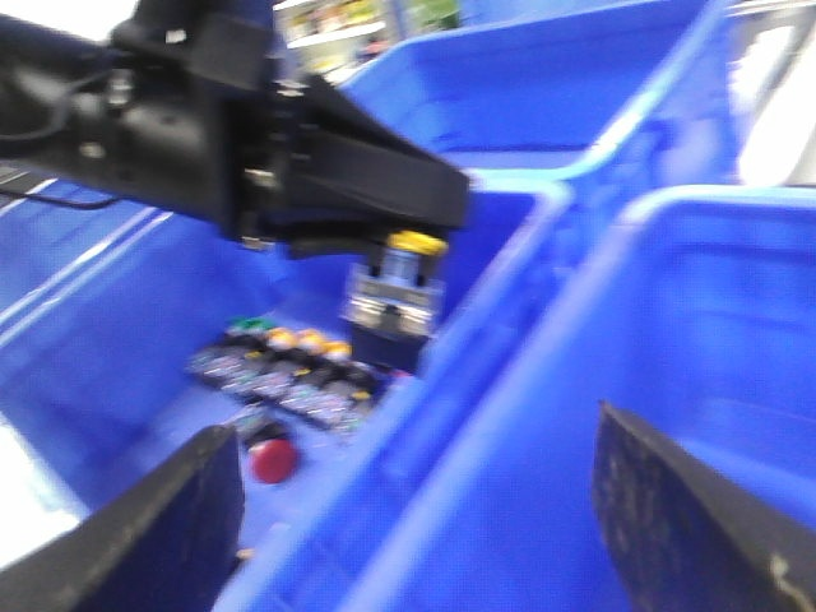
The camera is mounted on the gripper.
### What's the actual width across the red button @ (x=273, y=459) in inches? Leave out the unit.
1.4

